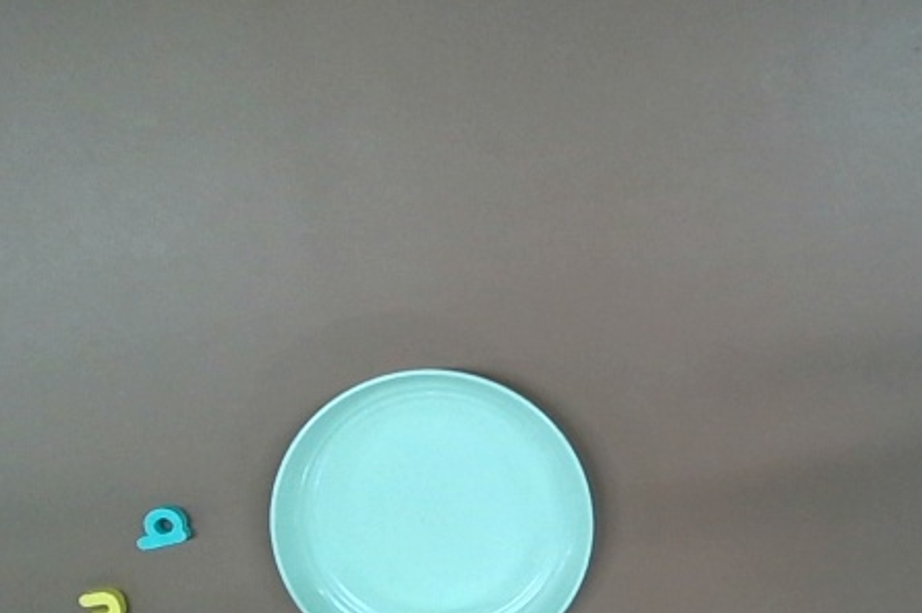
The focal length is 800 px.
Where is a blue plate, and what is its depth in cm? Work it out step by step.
Position in the image: (431, 527)
Endpoints: (270, 521), (591, 521)
Apparent span = 591 - 270 = 321 px
Real span ≈ 19.8 cm
Depth = focal length * real span / apparent span = 800 * 19.8 / 321 = 49.3 cm
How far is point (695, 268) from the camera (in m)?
0.49
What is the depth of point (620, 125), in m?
0.47
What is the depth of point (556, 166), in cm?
47.8
